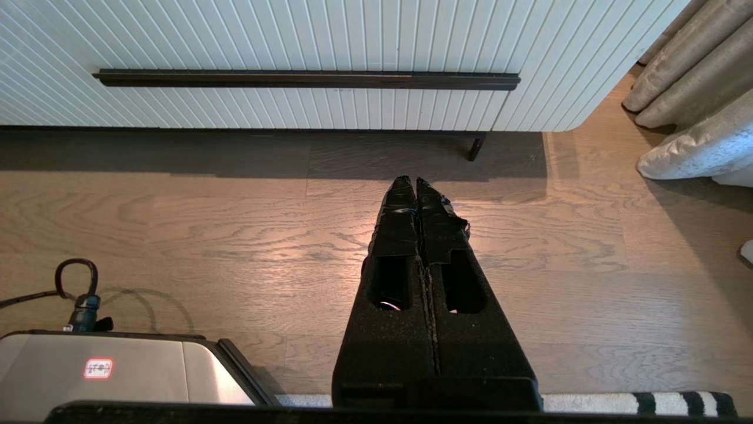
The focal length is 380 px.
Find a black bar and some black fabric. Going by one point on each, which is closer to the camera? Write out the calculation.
Black bar: pixel (113, 77), depth: about 52.3 cm
Black fabric: pixel (694, 401), depth: about 60.9 cm
Comparison: 52.3 < 60.9
Closer to the camera: black bar
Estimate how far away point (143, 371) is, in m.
0.420
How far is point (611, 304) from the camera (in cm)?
67.3
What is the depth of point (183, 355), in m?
0.425
